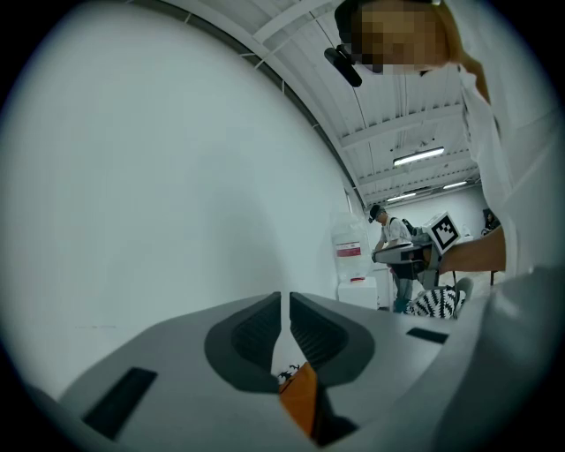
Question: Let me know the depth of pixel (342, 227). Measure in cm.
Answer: 99.6 centimeters

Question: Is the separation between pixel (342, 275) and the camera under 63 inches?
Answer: yes

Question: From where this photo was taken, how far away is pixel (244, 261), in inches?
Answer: 15.8 inches

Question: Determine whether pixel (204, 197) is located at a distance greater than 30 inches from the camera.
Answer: no

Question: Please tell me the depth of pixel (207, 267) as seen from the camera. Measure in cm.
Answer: 30.8 centimeters

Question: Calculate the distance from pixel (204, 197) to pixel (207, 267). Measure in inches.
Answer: 7.5 inches

